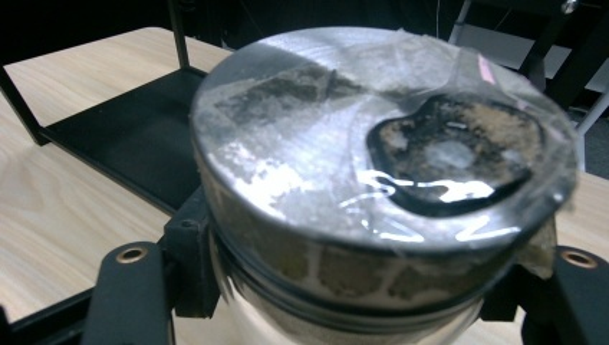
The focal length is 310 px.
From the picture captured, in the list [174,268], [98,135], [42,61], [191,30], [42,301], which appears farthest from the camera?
[191,30]

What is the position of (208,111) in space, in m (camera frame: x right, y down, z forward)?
(-0.019, -0.012, 0.063)

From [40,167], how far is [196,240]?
0.970ft

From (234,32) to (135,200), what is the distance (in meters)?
1.755

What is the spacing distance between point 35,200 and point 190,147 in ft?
0.420

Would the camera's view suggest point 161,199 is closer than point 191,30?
Yes

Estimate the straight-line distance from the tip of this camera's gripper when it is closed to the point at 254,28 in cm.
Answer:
180.6

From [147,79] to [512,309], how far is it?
1.456 feet

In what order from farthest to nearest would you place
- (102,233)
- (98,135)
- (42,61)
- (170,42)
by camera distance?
(170,42) > (42,61) > (98,135) > (102,233)

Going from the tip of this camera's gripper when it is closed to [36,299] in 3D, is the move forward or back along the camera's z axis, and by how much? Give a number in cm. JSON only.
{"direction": "forward", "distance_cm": 8.7}

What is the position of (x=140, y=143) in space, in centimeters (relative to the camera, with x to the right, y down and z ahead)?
(-15.5, -2.8, 29.4)

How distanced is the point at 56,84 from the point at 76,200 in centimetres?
21.5

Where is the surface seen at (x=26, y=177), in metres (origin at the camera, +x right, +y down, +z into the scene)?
(-0.241, 0.005, 0.269)

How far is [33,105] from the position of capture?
13.57 inches

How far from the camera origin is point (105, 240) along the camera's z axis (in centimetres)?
23.3

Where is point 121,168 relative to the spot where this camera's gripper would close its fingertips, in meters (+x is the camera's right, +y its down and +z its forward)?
(-0.166, -0.009, 0.155)

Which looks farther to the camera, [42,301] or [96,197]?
[96,197]

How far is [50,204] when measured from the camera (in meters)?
0.251

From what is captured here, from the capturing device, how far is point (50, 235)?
23.2 centimetres

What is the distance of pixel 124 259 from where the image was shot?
0.068m

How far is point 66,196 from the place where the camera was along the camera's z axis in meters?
0.259

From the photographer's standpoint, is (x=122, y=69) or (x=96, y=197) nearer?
(x=96, y=197)

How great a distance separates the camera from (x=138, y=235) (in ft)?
0.782

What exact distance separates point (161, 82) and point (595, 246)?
471mm

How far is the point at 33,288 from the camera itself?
0.670 feet

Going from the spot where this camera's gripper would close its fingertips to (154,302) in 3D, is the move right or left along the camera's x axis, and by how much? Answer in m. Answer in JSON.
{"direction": "left", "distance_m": 0.036}

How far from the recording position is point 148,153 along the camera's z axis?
0.934 ft
